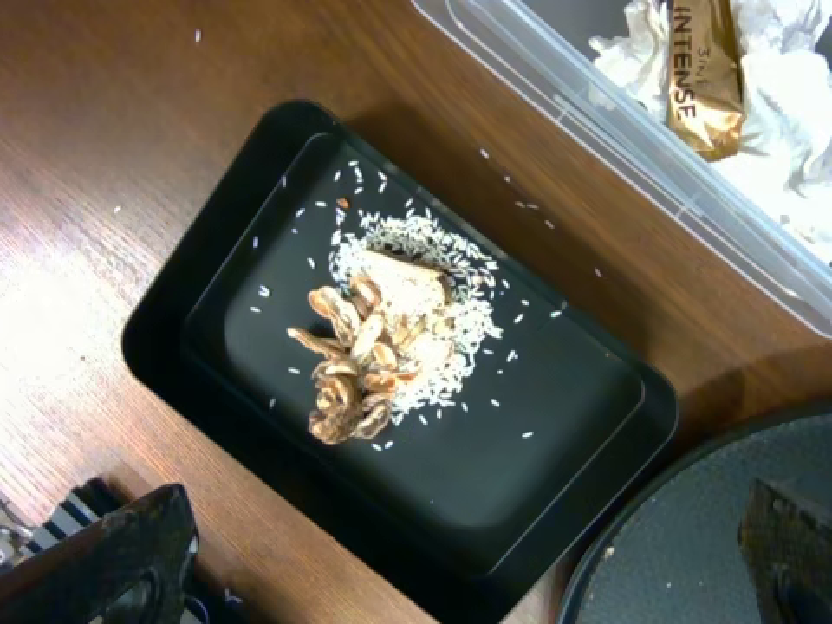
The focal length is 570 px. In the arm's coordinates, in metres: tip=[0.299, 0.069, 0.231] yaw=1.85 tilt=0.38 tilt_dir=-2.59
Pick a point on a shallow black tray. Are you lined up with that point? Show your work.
Shallow black tray: pixel (458, 508)
Spot straight below the gripper: (514, 336)
Error right in the picture ≈ -0.032 m
Error up in the picture ≈ -0.108 m
Picture right, in the arm's axes = (cos(yaw), sin(yaw)) = (cos(1.85), sin(1.85)) = (-0.276, 0.961)
Picture up, in the arm's axes = (-sin(yaw), cos(yaw)) = (-0.961, -0.276)
Move = error right · picture right + error up · picture up = -0.032 · (-0.276, 0.961) + (-0.108) · (-0.961, -0.276) = (0.113, -0.001) m
New position = tip + move = (0.299, 0.069) + (0.113, -0.001) = (0.412, 0.068) m
Distance to move = √(0.113² + (-0.001)²) = 0.113 m
Lined up (within 0.02 m)? 0.113 ≥ 0.02, so no
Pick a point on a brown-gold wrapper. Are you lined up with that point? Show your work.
Brown-gold wrapper: pixel (704, 59)
Spot straight below the gripper: (514, 336)
Error right in the picture ≈ 0.092 m
Error up in the picture ≈ 0.143 m
Picture right, in the arm's axes = (cos(yaw), sin(yaw)) = (cos(1.85), sin(1.85)) = (-0.276, 0.961)
Picture up, in the arm's axes = (-sin(yaw), cos(yaw)) = (-0.961, -0.276)
Move = error right · picture right + error up · picture up = 0.092 · (-0.276, 0.961) + 0.143 · (-0.961, -0.276) = (-0.163, 0.049) m
New position = tip + move = (0.299, 0.069) + (-0.163, 0.049) = (0.136, 0.118) m
Distance to move = √((-0.163)² + 0.049²) = 0.170 m
Lined up (within 0.02 m)? 0.170 ≥ 0.02, so no
